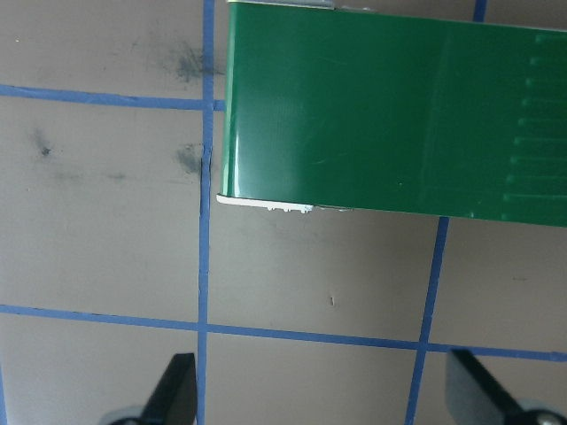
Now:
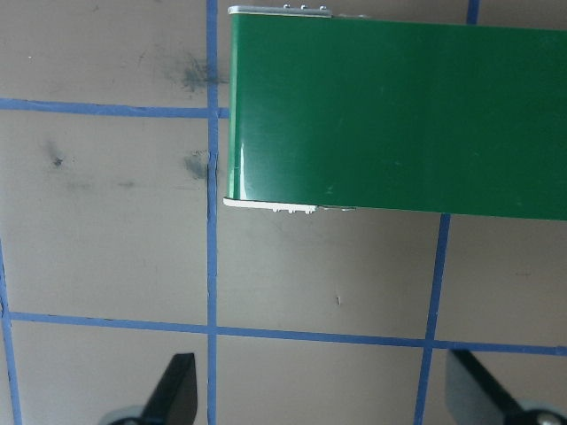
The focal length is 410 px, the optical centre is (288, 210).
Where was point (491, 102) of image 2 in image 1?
[496, 103]
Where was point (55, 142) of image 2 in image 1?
[43, 130]
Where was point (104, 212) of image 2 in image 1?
[93, 204]
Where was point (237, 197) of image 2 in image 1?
[231, 195]
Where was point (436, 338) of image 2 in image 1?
[430, 341]
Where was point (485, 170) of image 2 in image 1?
[487, 173]
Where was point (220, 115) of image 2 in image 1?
[215, 107]
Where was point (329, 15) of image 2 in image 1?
[331, 7]
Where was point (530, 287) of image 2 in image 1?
[526, 292]
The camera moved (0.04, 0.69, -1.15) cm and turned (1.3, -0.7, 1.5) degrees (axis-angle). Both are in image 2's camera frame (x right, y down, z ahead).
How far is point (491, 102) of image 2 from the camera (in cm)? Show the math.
Match in image 1: (496, 103)
Lens distortion: small
Without the rotation = (496, 103) rotated by (-1.3, 0.7, -1.5) degrees = (498, 107)
Parallax in x = 498 − 491 = 7 px, too small to triangulate
Depth by eye ≈ 32.4 cm
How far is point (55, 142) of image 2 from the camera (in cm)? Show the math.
Match in image 1: (43, 130)
Lens distortion: small
Without the rotation = (43, 130) rotated by (-1.3, 0.7, -1.5) degrees = (49, 146)
Parallax in x = 49 − 55 = -6 px, too small to triangulate
Depth by eye ≈ 42.4 cm
